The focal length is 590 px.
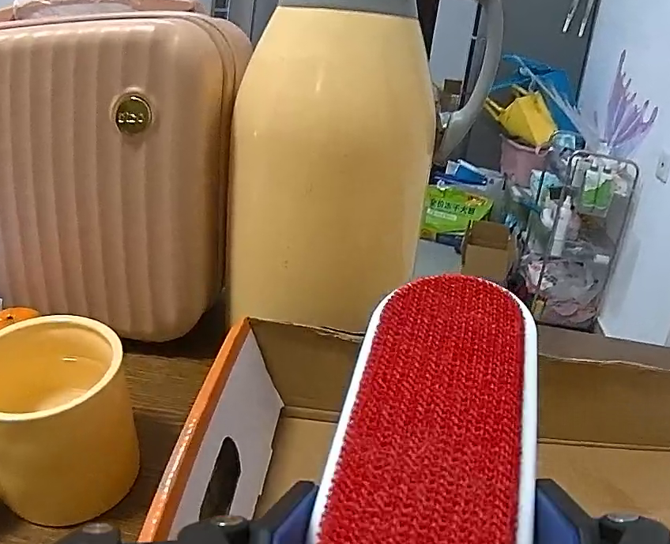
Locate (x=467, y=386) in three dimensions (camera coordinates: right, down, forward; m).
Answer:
(0.035, 0.031, 0.154)

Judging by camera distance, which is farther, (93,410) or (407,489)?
(93,410)

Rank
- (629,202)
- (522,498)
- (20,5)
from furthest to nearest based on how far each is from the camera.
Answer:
(629,202) → (20,5) → (522,498)

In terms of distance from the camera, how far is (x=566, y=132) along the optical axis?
2.119m

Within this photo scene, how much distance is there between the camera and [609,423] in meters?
0.356

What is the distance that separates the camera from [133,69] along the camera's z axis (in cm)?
33.9

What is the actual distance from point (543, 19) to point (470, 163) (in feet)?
2.786

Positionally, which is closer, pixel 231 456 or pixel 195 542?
pixel 195 542

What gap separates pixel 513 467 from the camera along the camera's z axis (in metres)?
0.130

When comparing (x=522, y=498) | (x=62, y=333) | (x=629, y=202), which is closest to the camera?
(x=522, y=498)

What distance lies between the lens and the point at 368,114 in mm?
352

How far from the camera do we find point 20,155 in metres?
0.368

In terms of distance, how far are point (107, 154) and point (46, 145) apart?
0.161 feet

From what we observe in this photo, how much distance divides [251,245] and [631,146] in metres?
1.919

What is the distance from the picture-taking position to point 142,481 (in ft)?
1.033

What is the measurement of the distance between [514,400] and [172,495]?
0.144 meters

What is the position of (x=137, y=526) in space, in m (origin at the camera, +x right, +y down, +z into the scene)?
(-0.110, 0.131, 0.284)

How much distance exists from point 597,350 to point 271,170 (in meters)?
0.317

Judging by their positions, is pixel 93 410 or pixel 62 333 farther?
pixel 62 333

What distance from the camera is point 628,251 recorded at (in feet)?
5.942

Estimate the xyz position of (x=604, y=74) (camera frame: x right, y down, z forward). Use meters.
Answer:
(1.127, -0.896, 2.285)

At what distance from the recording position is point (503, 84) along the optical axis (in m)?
2.531

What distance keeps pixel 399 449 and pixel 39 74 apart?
0.346 metres
